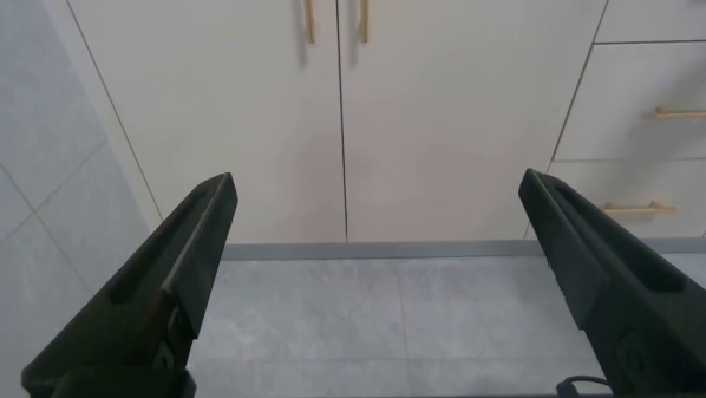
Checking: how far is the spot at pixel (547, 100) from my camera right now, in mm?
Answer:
About 669 millimeters.
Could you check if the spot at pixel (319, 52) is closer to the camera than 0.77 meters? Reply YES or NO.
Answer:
YES.
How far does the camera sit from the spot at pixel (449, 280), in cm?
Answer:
About 92.8 centimeters.
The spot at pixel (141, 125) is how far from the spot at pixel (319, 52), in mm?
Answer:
About 354 millimeters.
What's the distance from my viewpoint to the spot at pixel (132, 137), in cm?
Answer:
About 70.4 centimeters.
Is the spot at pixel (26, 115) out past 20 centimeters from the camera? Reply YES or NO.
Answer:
YES.
